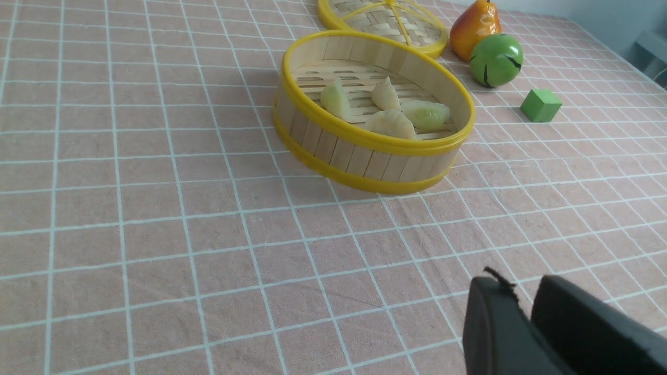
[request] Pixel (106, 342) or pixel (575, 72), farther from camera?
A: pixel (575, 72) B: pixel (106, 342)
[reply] A
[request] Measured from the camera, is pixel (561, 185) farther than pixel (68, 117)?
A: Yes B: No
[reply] A
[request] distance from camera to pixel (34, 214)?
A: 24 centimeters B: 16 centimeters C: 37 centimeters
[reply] C
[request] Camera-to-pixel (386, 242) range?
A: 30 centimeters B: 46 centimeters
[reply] B
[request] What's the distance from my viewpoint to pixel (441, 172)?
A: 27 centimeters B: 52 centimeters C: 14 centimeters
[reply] B
